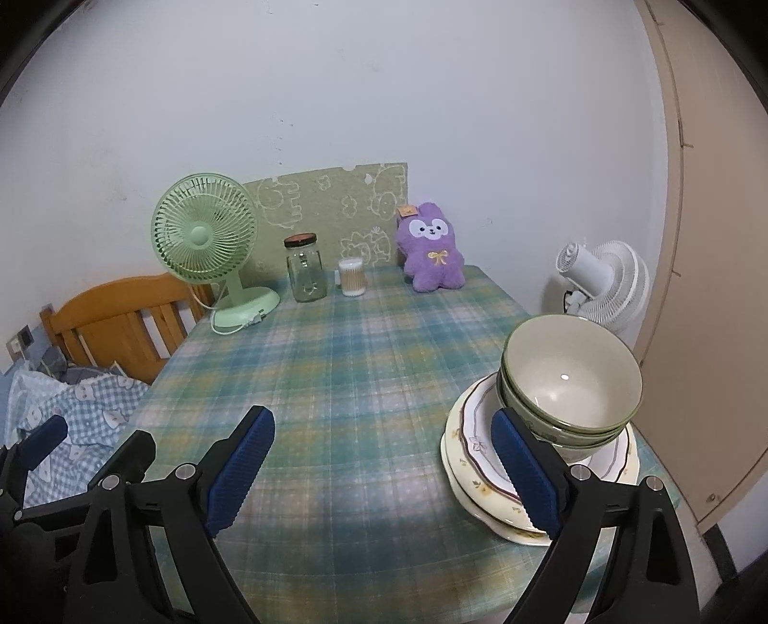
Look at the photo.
(1) Reading the image from right to left, which do you come to first, the white fan at column 609, row 276 or the purple plush toy at column 425, row 237?
Solution: the white fan
(2) If an ultrasonic sensor beside the lens pinged both, which echo would return last: the green desk fan at column 204, row 222 or the purple plush toy at column 425, row 237?
Solution: the purple plush toy
(3) To put the white fan at column 609, row 276 on the opposite side of the purple plush toy at column 425, row 237 in the camera's view, should it be moved right or left?
Solution: left
(4) Which side, left or right, should the arm veer to avoid clipping the large bowl at column 569, row 369?
Solution: left
(5) A hand reaching in from which edge of the photo is less likely to knock the large bowl at column 569, row 369, right or left?
Solution: left
